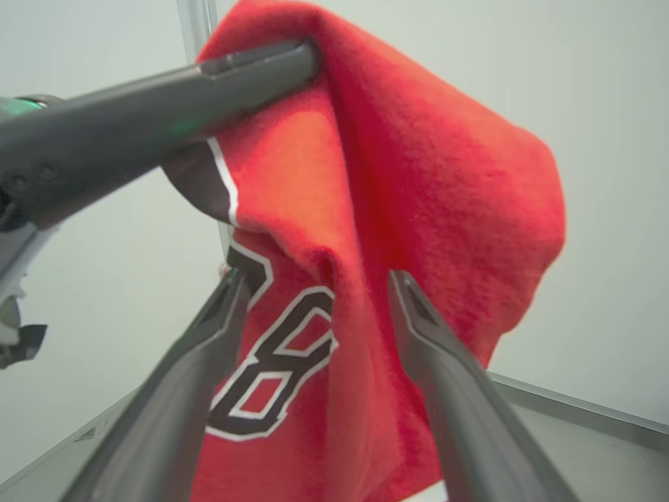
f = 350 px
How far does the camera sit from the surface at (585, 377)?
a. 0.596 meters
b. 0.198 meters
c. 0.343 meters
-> a
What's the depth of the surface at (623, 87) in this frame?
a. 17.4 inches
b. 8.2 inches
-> a
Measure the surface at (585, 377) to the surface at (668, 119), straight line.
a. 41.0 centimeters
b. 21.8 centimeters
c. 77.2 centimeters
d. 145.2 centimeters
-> a
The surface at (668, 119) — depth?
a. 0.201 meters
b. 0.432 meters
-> b
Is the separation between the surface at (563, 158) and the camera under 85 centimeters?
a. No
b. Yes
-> b
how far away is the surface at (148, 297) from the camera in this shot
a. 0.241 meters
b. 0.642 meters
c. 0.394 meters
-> b
